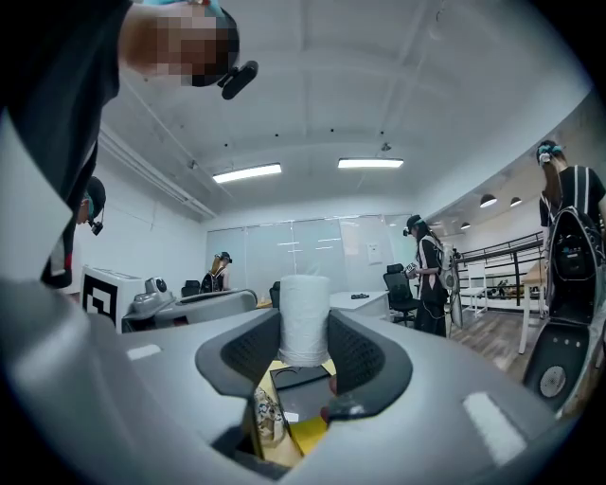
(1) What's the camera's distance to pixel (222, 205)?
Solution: 3.251 m
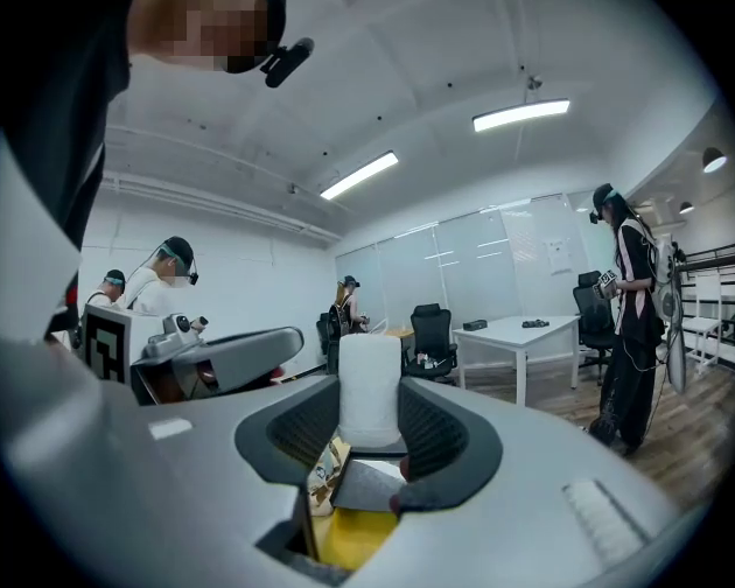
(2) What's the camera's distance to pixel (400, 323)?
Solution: 2.873 m
